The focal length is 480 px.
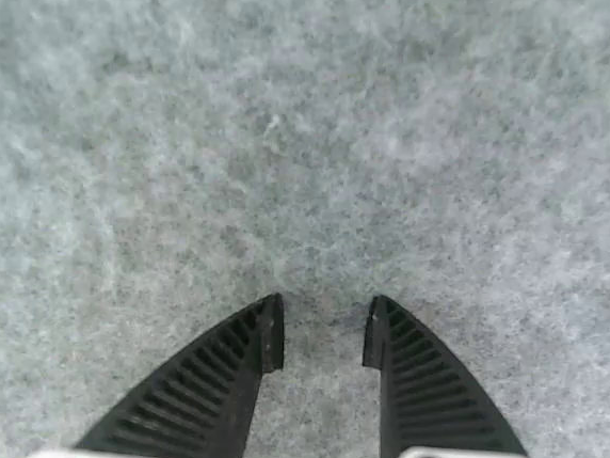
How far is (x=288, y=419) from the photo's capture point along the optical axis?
0.12 meters

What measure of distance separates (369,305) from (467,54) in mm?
59

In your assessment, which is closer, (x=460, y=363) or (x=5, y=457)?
(x=460, y=363)

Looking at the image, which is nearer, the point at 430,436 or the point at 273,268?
the point at 430,436

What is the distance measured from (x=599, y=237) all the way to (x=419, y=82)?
55 millimetres

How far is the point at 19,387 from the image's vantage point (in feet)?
0.38

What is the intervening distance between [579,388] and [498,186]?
0.06 m

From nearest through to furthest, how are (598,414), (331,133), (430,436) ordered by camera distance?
(430,436)
(331,133)
(598,414)

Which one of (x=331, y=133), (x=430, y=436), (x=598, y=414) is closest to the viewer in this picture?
(x=430, y=436)

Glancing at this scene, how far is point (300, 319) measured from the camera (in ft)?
0.38

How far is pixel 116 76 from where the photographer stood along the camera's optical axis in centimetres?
9.9

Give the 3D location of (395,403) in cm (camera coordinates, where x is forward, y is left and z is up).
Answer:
(8.7, -1.6, -3.1)

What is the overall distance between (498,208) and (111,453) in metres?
0.09

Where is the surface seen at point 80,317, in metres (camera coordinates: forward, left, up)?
(0.113, 0.053, -0.021)

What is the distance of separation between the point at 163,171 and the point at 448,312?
7.3 cm

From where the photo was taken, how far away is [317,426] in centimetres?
12.3

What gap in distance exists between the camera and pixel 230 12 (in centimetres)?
9.6

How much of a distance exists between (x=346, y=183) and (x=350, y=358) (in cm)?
4.4

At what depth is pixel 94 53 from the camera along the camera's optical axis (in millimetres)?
97

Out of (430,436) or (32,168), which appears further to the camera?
(32,168)

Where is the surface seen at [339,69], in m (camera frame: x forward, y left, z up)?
(0.099, -0.007, 0.033)

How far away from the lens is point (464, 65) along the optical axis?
10.0 centimetres

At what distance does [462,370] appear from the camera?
3.65 inches
